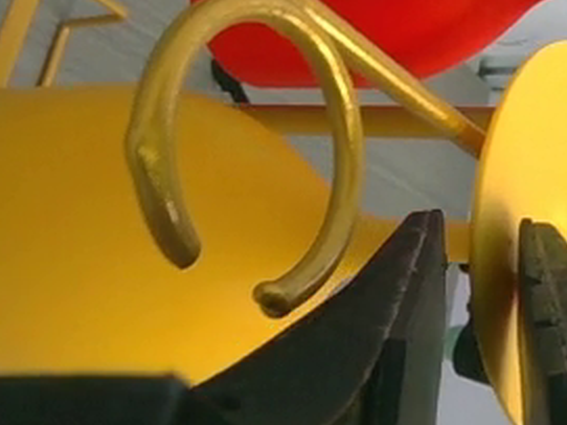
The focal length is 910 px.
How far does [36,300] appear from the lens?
0.679ft

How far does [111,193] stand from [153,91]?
9.8cm

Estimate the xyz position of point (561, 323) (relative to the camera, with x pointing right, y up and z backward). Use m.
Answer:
(0.030, -0.012, -0.095)

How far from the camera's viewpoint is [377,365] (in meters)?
0.09

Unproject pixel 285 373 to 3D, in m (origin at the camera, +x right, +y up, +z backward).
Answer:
(0.001, -0.015, -0.087)

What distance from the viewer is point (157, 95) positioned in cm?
9.8

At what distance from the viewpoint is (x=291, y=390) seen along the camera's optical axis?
0.08 m

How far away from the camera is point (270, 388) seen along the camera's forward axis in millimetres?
84

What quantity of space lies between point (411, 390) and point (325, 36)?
0.131ft

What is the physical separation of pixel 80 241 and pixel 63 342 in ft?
0.08

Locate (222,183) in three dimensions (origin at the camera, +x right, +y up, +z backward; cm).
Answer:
(-1.1, 0.6, -18.1)

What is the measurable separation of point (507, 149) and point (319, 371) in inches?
2.70

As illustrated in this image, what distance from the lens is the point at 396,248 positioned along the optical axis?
0.425 ft

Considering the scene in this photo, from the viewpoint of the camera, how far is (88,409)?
0.123ft

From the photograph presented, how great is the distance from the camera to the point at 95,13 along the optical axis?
50.8 centimetres

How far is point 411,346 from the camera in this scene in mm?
99
